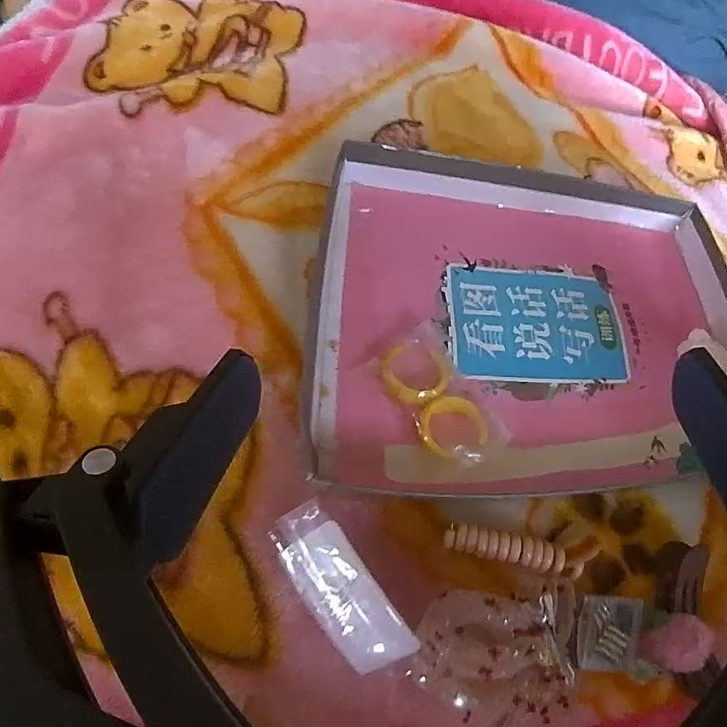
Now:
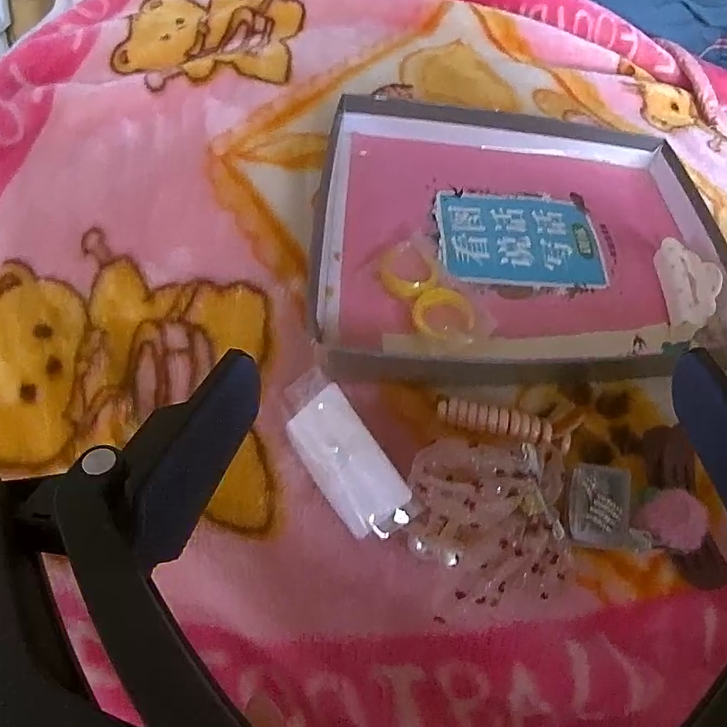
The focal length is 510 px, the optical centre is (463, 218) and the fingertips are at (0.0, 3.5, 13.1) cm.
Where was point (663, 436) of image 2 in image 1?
[677, 554]
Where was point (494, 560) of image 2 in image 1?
[507, 715]
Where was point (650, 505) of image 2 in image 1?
[658, 632]
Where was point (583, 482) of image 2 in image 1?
[593, 612]
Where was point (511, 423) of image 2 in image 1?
[523, 552]
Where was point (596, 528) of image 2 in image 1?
[602, 657]
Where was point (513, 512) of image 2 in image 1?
[527, 666]
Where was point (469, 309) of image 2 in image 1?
[482, 420]
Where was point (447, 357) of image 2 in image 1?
[455, 479]
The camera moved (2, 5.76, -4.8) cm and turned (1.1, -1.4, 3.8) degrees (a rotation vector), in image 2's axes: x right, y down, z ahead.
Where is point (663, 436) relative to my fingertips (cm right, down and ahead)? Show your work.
Same point in image 1: (677, 554)
Lens distortion: too large to triangulate
Estimated depth ≈ 26.7 cm
Right of the camera ≈ 11.9 cm
Down from the camera ≈ 13.1 cm
From the fingertips = (right, down, depth) − fingertips = (11.9, 13.1, 26.7) − (0.0, 3.5, 13.1) = (11.9, 9.6, 13.6) cm
If I closed now, would that point be between the fingertips? no
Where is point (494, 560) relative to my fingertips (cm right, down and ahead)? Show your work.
Same point in image 1: (507, 715)
Lens distortion: too large to triangulate
Estimated depth ≈ 16.6 cm
Right of the camera ≈ 1.2 cm
Down from the camera ≈ 13.4 cm
From the fingertips = (right, down, depth) − fingertips = (1.2, 13.4, 16.6) − (0.0, 3.5, 13.1) = (1.2, 9.9, 3.5) cm
If I closed now, would that point be between the fingertips? no
